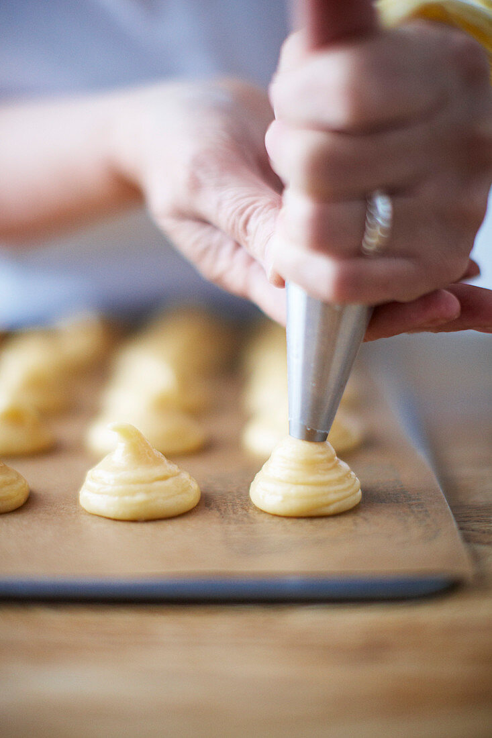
Query: The silver ring at <376, 223> from the pastry dough at <137, 482>, distance?
a) 2 inches
b) 5 inches
Result: b
